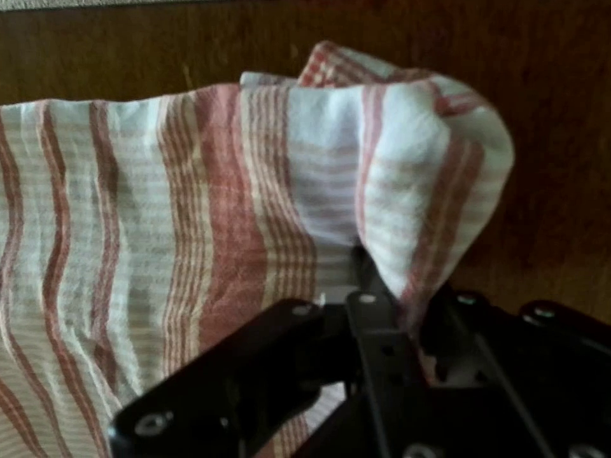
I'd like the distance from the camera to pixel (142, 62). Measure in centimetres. 18.1
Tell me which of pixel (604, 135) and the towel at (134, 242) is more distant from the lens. towel at (134, 242)
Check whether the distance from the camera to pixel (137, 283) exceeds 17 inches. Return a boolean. False
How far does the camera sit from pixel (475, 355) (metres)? 0.099
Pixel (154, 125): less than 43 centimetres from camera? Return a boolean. True
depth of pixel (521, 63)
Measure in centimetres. 14.0
